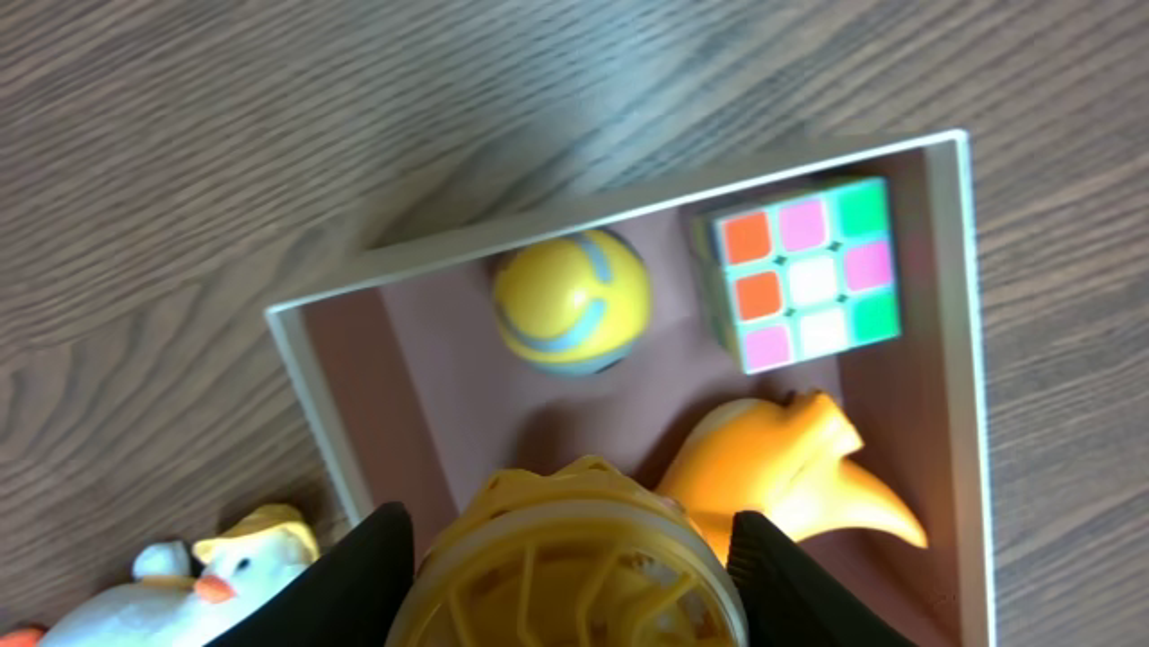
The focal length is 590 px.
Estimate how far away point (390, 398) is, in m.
0.226
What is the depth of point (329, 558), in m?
0.073
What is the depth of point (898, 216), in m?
0.189
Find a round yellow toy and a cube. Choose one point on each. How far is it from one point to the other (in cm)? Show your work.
Round yellow toy: at (571, 284), depth ≈ 19.3 cm
Cube: at (792, 252), depth ≈ 19.3 cm
Difference across the image ≈ 7.4 cm
Depth difference = 19.3 - 19.3 = 0.0 cm
Total distance = √(difference across the image² + depth difference²) = √(7.4² + 0.0²) = 7.4 cm
